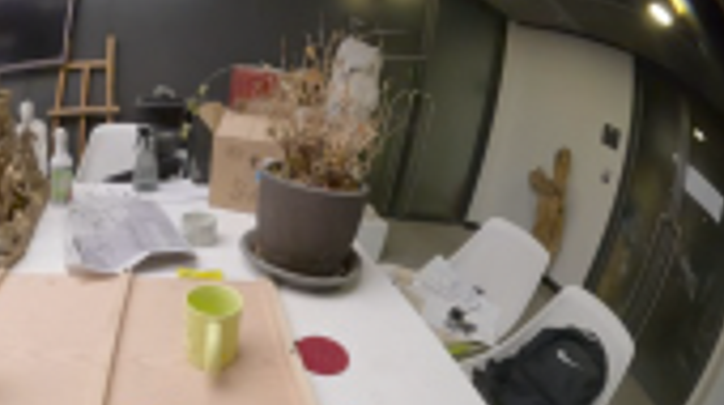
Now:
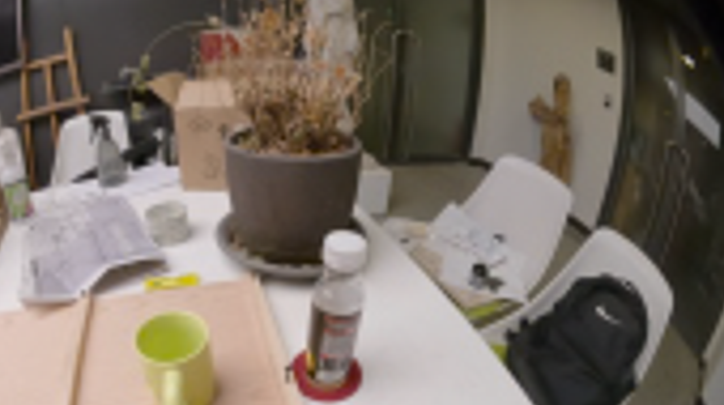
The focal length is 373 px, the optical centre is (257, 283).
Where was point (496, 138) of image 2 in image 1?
[492, 204]
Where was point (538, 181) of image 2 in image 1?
[520, 242]
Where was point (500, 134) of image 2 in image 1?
[497, 200]
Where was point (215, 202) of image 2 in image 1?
[237, 220]
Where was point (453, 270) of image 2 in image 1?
[433, 312]
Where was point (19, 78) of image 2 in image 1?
[57, 75]
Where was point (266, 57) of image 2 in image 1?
[303, 106]
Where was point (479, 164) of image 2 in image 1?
[472, 227]
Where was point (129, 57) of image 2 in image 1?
[167, 78]
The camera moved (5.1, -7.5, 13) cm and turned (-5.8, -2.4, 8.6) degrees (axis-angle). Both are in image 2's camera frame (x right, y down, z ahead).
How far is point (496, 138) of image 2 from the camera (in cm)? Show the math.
In image 1: (492, 204)
Lens distortion: too large to triangulate
Estimated depth ≈ 310.2 cm
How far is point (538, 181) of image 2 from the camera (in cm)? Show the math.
In image 1: (520, 242)
Lens distortion: too large to triangulate
Estimated depth ≈ 97.7 cm
